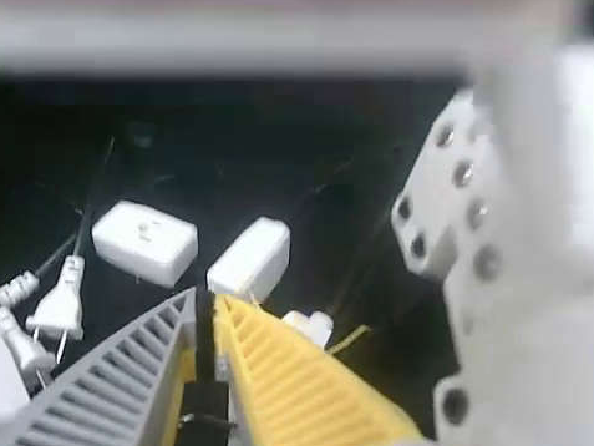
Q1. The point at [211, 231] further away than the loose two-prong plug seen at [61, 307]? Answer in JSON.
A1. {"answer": true}

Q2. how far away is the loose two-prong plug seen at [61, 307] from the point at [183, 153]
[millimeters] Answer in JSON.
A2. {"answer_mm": 138}

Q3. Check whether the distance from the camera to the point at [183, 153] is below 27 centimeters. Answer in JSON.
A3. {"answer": false}

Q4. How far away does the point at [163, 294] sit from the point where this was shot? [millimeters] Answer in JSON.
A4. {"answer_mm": 280}

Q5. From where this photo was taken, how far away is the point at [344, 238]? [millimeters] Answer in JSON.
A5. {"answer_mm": 322}

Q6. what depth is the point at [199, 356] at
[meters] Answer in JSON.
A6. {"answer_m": 0.110}

